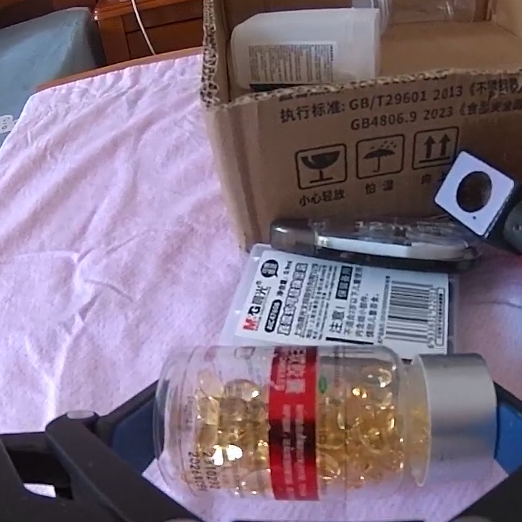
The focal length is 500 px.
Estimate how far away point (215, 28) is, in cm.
24.9
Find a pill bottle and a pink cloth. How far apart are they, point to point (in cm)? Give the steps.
Pill bottle: pixel (267, 423), depth ~ 11.6 cm
Pink cloth: pixel (98, 255), depth ~ 22.2 cm
Offset across the image ~ 10.5 cm
Depth offset = 22.2 - 11.6 = 10.6 cm
Straight-line distance = sqrt(offset across the image**2 + depth offset**2) = sqrt(10.5**2 + 10.6**2) = 14.9 cm
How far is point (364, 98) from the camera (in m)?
0.174
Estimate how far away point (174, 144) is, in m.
0.286
